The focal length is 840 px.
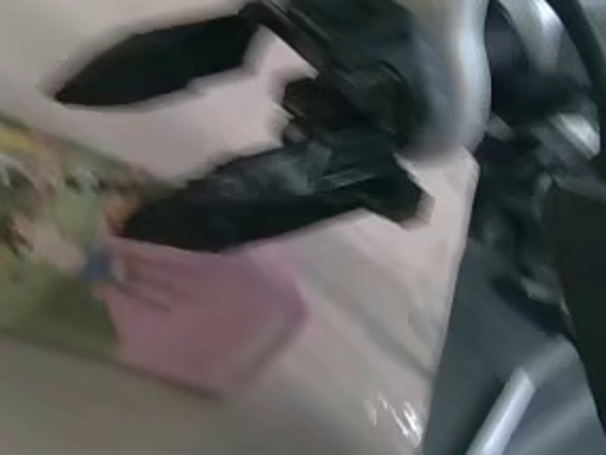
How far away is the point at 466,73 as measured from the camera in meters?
0.234

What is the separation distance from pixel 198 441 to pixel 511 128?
14.3 cm

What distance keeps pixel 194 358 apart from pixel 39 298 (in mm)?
63

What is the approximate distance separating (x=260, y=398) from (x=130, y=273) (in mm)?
91

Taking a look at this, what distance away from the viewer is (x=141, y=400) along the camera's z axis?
0.277 metres

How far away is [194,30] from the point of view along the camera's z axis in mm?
272

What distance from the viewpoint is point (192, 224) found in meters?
0.226

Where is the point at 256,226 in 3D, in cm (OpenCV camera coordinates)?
(-1.3, 0.0, 23.1)

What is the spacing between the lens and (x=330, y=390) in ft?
1.175

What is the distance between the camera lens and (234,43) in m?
0.277

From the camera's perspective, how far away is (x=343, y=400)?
1.175ft

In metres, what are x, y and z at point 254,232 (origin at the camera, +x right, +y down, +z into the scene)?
(-0.014, 0.001, 0.232)

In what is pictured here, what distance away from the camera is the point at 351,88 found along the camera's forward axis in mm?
241

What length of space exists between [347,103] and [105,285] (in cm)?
9.2

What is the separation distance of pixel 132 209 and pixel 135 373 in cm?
7.7

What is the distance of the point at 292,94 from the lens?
0.269 m

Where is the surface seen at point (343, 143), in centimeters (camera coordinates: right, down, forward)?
(1.1, -2.4, 24.0)
